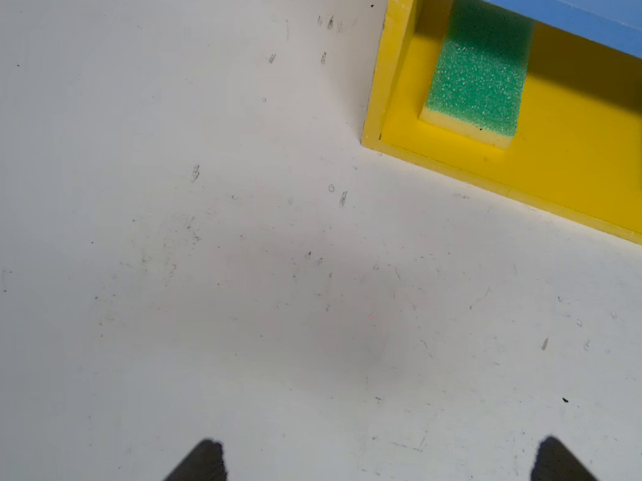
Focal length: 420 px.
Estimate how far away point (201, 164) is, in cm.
27.9
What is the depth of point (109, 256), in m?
0.248
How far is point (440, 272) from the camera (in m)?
0.274
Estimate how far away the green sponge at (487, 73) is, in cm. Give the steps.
True span ≈ 6.6 cm
Edge pixels: (437, 58), (524, 84)
Span in pixels = sqrt((524 - 437)^2 + (84 - 58)^2) = 91 px
Distance from the camera = focal length * true span / span in pixels = 420 * 6.6 / 91 = 30.5 cm
